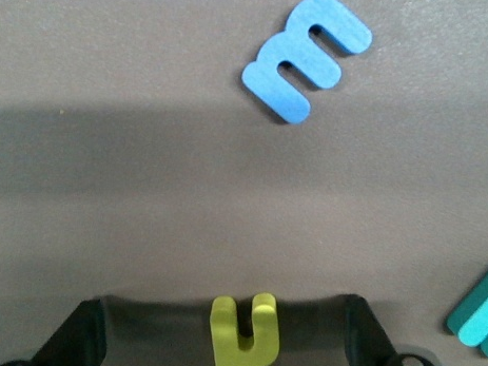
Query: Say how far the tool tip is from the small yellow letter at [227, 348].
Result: approximately 25 mm
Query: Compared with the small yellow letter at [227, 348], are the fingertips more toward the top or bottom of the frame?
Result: top
